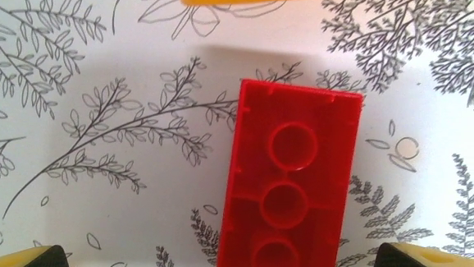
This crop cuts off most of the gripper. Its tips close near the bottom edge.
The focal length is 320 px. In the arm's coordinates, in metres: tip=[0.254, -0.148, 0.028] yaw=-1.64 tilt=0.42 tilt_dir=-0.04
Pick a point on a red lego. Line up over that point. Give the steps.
Red lego: pixel (289, 204)
Where the gripper would land: (220, 259)
Gap right in the image ≈ 0.020 m
Gap up in the image ≈ 0.018 m
Image right, in the arm's axes = (cos(yaw), sin(yaw)) = (cos(-1.64), sin(-1.64)) = (-0.069, -0.998)
Image up, in the arm's axes = (-sin(yaw), cos(yaw)) = (0.998, -0.069)
Move = gap right * image right + gap up * image up = 0.020 * (-0.069, -0.998) + 0.018 * (0.998, -0.069) = (0.017, -0.021) m
Target = tip + move = (0.254, -0.148) + (0.017, -0.021) = (0.271, -0.169) m
Distance to move = sqrt(0.017^2 + (-0.021)^2) = 0.027 m
Lined up before moving (within 0.02 m)? 0.027 >= 0.02, so no
